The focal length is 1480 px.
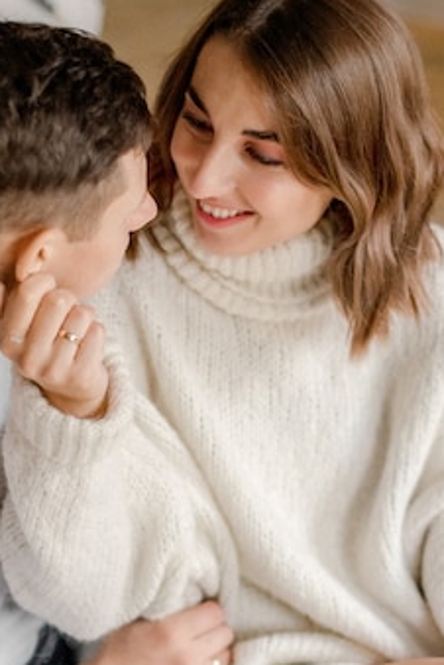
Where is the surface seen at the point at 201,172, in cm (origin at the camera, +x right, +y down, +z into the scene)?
(-2, -14, 126)

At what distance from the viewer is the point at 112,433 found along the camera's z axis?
1170 millimetres

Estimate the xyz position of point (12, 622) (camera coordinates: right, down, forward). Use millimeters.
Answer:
(-196, 271, 1366)

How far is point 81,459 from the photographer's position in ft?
3.88

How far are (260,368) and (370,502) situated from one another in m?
0.17

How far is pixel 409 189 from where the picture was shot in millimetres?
1326

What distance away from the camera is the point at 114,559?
129cm

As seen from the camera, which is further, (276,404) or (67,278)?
(276,404)

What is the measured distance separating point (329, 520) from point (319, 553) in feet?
0.11

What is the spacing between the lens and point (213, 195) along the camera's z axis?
1270mm

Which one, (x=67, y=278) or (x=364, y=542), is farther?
(x=364, y=542)

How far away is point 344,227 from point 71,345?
36 cm

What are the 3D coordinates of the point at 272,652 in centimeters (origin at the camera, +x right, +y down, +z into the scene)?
(5, 31, 140)

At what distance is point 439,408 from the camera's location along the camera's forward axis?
1389 millimetres

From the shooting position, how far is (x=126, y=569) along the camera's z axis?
132cm

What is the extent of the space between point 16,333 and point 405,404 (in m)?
0.47

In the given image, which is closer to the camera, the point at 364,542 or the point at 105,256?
the point at 105,256

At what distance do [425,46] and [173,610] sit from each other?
2.62m

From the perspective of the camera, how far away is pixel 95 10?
7.74ft

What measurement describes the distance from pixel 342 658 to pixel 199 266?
0.40 meters

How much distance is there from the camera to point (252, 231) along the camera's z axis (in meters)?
1.31
